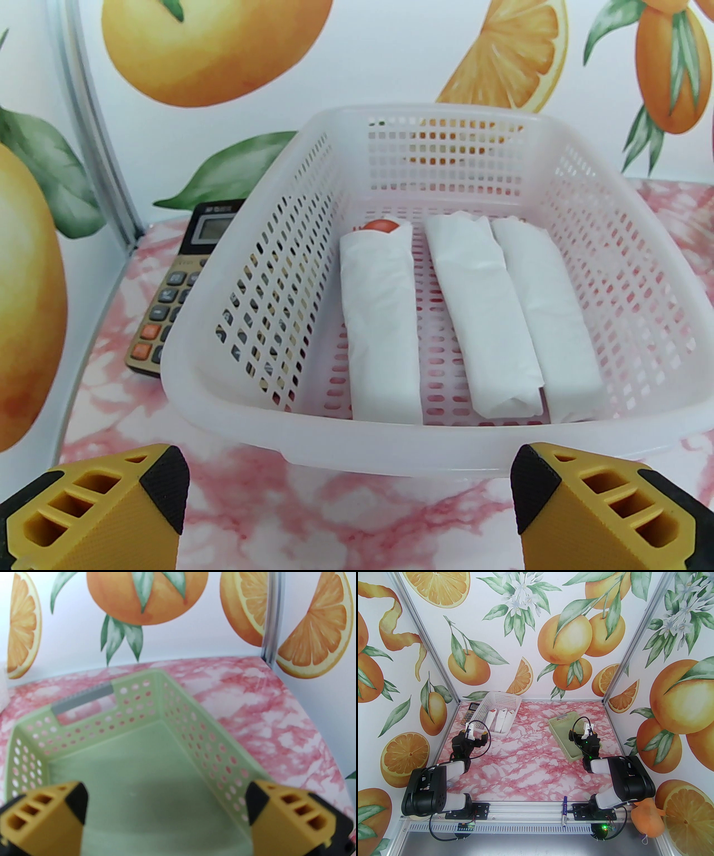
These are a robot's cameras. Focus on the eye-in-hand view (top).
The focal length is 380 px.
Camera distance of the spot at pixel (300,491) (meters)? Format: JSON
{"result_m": 0.191}
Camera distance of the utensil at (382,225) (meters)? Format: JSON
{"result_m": 0.304}
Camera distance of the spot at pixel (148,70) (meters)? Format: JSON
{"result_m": 0.334}
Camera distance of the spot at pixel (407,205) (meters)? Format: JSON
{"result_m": 0.375}
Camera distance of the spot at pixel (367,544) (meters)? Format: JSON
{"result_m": 0.164}
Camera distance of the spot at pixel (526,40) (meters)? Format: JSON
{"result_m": 0.341}
